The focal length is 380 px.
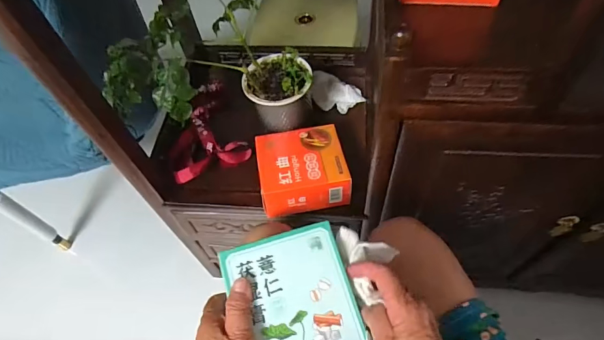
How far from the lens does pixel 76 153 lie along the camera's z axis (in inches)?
27.17

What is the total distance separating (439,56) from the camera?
20.00 inches

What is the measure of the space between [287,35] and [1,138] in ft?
1.93

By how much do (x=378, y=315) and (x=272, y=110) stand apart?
351 mm

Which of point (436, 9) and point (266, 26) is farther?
point (266, 26)

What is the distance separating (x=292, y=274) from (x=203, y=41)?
52.9 cm

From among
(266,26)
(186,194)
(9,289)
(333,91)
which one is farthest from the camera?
(9,289)

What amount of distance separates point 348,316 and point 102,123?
0.36 meters

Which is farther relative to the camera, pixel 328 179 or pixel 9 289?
pixel 9 289

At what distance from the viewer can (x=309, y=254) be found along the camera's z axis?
1.248 ft

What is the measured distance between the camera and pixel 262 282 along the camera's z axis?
0.37m

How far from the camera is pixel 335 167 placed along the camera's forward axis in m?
0.56

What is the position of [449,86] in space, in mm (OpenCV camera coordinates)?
(139, -78, 360)

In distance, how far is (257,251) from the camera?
38.2cm

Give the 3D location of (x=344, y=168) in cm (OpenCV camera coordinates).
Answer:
(6.1, -0.2, 55.7)

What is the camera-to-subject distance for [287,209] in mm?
570

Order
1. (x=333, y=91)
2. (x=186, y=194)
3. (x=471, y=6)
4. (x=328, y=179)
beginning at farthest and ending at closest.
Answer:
(x=333, y=91)
(x=186, y=194)
(x=328, y=179)
(x=471, y=6)

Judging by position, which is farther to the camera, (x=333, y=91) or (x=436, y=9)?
(x=333, y=91)

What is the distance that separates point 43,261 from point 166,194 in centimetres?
157.4

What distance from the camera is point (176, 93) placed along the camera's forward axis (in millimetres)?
482

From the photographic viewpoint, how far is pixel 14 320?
5.090 feet

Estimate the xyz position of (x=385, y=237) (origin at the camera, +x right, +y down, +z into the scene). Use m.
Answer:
(0.111, 0.091, 0.515)

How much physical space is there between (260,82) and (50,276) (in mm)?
1718
